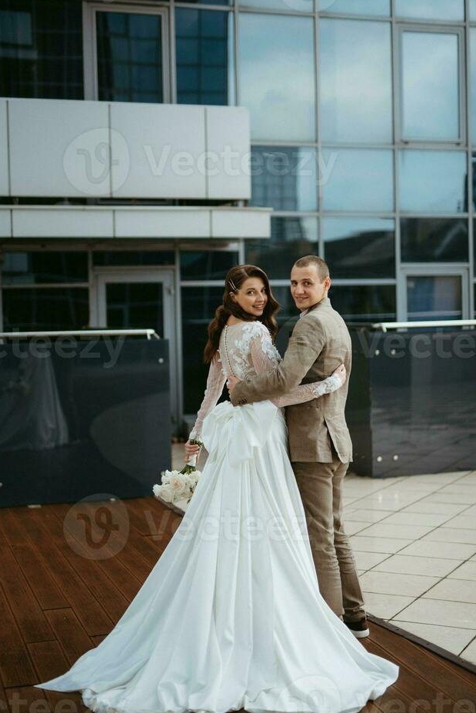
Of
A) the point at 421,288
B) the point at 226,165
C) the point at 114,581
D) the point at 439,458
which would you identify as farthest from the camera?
the point at 421,288

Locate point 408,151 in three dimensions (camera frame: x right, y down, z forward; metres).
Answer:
(2.48, -2.97, 12.58)

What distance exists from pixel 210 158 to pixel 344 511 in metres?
5.33

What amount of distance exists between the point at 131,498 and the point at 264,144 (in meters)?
6.16

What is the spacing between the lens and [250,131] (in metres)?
11.8

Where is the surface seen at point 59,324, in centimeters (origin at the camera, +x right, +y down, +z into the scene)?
(-231, -41, 1124)

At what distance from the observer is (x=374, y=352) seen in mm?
8332

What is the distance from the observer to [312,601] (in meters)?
3.59

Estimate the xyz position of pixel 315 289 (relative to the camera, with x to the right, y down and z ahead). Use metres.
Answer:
(0.35, -0.30, 3.90)

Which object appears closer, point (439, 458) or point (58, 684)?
point (58, 684)

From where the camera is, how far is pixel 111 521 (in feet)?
22.3

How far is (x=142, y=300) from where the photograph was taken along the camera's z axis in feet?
38.2

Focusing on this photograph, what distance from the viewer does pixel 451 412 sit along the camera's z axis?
8682mm

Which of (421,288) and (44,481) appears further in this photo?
(421,288)

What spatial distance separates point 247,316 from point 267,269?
8.05m

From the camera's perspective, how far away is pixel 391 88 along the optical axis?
1248cm

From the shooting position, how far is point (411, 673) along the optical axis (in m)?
3.76

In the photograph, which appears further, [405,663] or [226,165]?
[226,165]

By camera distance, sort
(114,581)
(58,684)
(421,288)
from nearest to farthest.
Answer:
(58,684)
(114,581)
(421,288)

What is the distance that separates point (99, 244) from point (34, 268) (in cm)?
89

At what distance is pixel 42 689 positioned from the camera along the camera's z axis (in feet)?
12.1

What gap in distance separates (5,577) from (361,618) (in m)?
2.41

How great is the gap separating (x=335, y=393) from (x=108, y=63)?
8695mm
